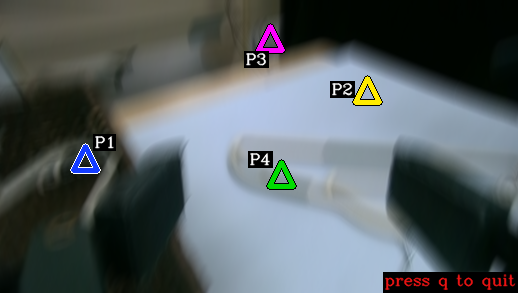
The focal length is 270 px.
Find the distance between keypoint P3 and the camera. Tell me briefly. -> 1.984 meters.
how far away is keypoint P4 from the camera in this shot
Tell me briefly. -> Roughly 0.354 meters from the viewpoint.
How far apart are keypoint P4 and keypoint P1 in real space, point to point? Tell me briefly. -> My estimate is 0.256 meters.
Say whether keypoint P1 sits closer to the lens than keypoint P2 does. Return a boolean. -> true
